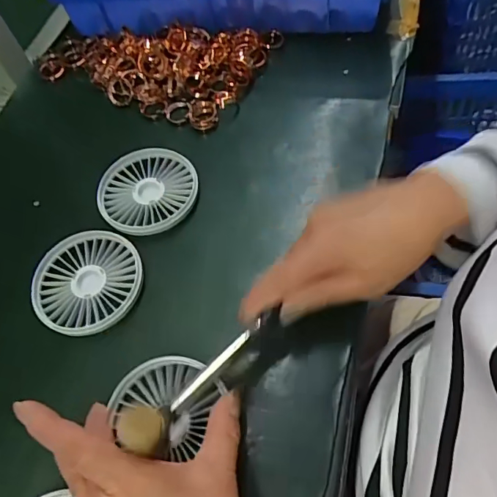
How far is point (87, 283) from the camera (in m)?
0.369
